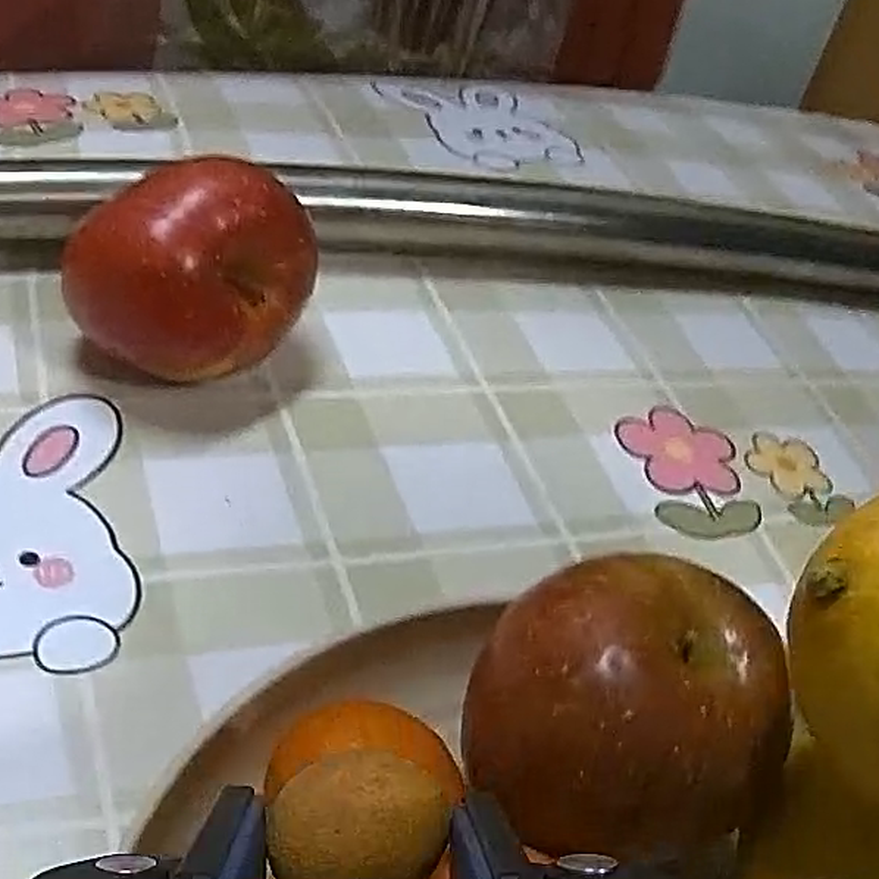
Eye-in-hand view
(1) Which edge of the photo, right or left, is the red apple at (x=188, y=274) farther from?
Solution: right
(2) If you removed whichever of the small tan fruit at (x=359, y=817) or the red apple is further left in the image, which would remain?
Solution: the small tan fruit
(3) Stretching a string straight from the camera to each, which of the red apple or the small tan fruit at (x=359, y=817) needs more string?
Solution: the red apple
(4) Suppose a depth-based mist overlay is applied to the picture. Which of the small tan fruit at (x=359, y=817) or the red apple would be hidden less by the mist?
Solution: the small tan fruit
